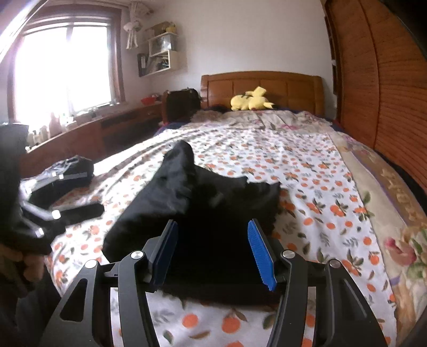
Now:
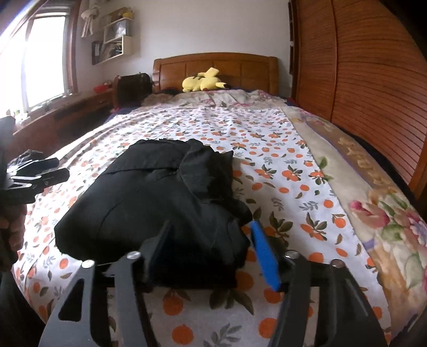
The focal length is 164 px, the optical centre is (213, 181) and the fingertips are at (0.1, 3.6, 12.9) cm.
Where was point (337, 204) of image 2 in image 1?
[375, 241]
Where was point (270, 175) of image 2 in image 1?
[320, 210]
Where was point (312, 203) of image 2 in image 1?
[354, 240]
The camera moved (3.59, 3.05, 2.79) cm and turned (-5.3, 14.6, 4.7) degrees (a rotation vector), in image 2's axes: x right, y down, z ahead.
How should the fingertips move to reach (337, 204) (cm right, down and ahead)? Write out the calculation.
In image 1: (375, 241)
Lens distortion: too large to triangulate
Depth: about 23.8 cm
Right of the camera: about 23.0 cm
Down from the camera: about 4.1 cm
Offset = (right, down, depth) - fingertips = (23.0, 4.1, 23.8) - (0.1, 3.6, 12.9) = (22.9, 0.5, 10.9) cm
Between the fingers? no
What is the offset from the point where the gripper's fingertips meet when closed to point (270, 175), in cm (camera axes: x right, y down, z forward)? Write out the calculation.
In image 1: (320, 210)
Lens distortion: too large to triangulate
Depth: about 34.8 cm
Right of the camera: about 12.7 cm
Down from the camera: about -1.3 cm
Offset = (right, down, depth) - fingertips = (12.7, -1.3, 34.8) - (0.1, 3.6, 12.9) = (12.6, -4.9, 21.9) cm
Between the fingers? no
